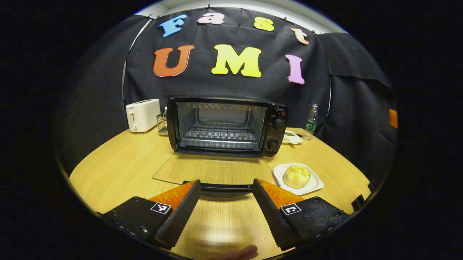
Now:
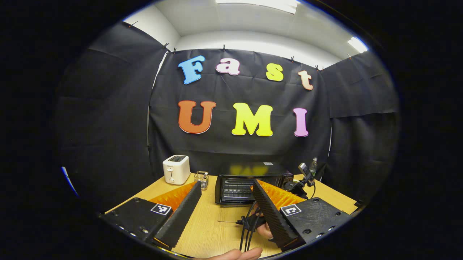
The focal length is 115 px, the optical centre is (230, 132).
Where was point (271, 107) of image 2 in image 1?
[259, 50]
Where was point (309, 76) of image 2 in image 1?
[305, 34]
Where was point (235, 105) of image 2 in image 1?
[216, 46]
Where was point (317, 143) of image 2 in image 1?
[316, 96]
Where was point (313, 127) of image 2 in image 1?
[309, 79]
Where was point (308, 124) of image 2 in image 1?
[303, 73]
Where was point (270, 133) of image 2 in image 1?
[258, 74]
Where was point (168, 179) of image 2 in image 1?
[131, 126]
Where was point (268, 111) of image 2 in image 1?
[255, 53]
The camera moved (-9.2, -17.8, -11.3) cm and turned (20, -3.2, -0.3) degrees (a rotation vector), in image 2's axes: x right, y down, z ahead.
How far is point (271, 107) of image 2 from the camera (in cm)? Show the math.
In image 1: (259, 50)
Lens distortion: too large to triangulate
Depth ≈ 87.1 cm
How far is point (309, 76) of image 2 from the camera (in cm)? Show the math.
In image 1: (305, 34)
Lens distortion: too large to triangulate
Depth ≈ 86.2 cm
